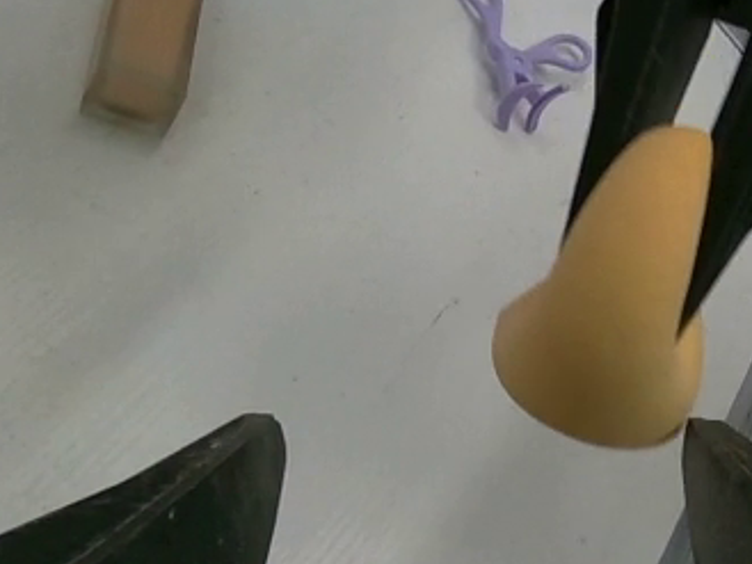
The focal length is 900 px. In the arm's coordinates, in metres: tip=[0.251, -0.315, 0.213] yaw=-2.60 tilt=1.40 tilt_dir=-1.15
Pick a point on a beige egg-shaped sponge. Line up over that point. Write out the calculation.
Beige egg-shaped sponge: at (597, 361)
Going straight down, the gripper lands at: (478, 438)
Error right in the image ≈ 0.000 m
Error up in the image ≈ 0.002 m
Image right, in the arm's axes = (cos(yaw), sin(yaw)) = (cos(-2.60), sin(-2.60)) = (-0.857, -0.516)
Image up, in the arm's axes = (-sin(yaw), cos(yaw)) = (0.516, -0.857)
Move = error right × image right + error up × image up = 0.000 × (-0.857, -0.516) + 0.002 × (0.516, -0.857) = (0.001, -0.002) m
Goal = tip + move = (0.251, -0.315) + (0.001, -0.002) = (0.252, -0.317) m
Length of the move = √(0.001² + (-0.002)²) = 0.002 m
Lined up already (within 0.02 m)? 0.002 < 0.02, so yes
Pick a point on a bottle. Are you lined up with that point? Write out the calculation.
Bottle: at (154, 3)
Going straight down, the gripper lands at: (478, 438)
Error right in the image ≈ -0.051 m
Error up in the image ≈ 0.209 m
Image right, in the arm's axes = (cos(yaw), sin(yaw)) = (cos(-2.60), sin(-2.60)) = (-0.857, -0.516)
Image up, in the arm's axes = (-sin(yaw), cos(yaw)) = (0.516, -0.857)
Move = error right × image right + error up × image up = -0.051 × (-0.857, -0.516) + 0.209 × (0.516, -0.857) = (0.152, -0.153) m
Goal = tip + move = (0.251, -0.315) + (0.152, -0.153) = (0.403, -0.468) m
Length of the move = √(0.152² + (-0.153)²) = 0.216 m
Lined up (within 0.02 m)? 0.216 ≥ 0.02, so no
